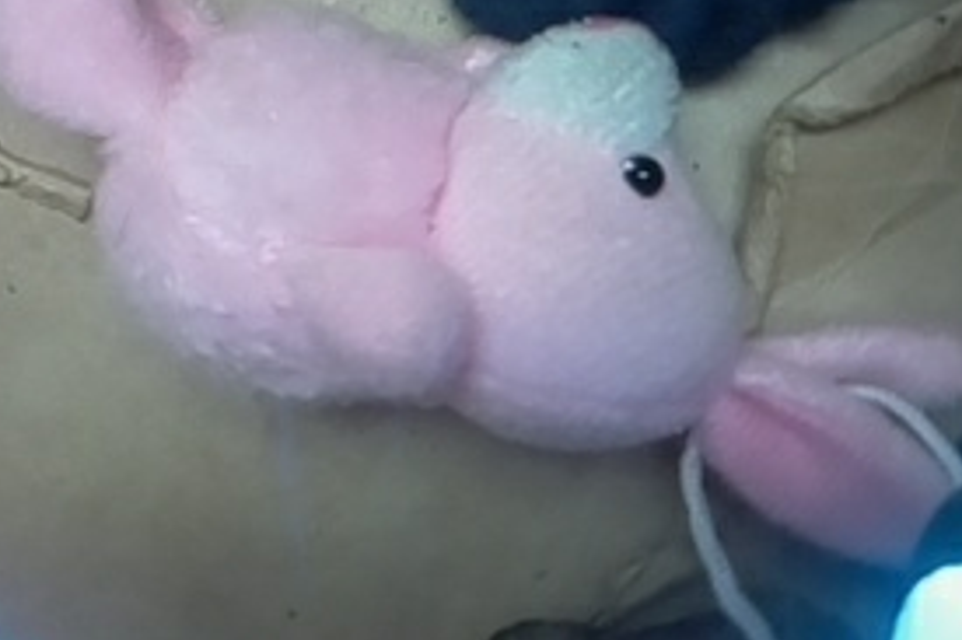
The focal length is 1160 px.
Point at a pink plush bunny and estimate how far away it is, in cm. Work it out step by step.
Position in the image: (344, 211)
Opposite edges: (418, 404), (518, 47)
Apparent size = sqrt((518 - 418)^2 + (404 - 47)^2) = 371 px
Real size: about 3.5 cm
Distance from the camera = focal length * real size / apparent size = 1160 * 3.5 / 371 = 10.9 cm
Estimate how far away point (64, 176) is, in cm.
13.8
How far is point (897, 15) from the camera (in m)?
0.122
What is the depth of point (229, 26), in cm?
11.1
